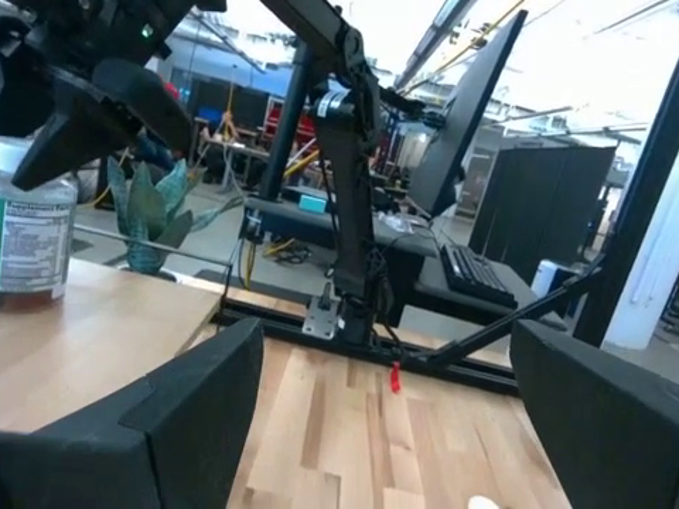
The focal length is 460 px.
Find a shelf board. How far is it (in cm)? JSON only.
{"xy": [47, 354], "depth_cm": 28.0}
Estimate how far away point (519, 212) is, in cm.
383.0
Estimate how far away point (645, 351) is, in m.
3.863
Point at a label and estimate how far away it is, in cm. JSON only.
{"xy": [19, 233], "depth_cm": 29.9}
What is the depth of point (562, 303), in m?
0.697
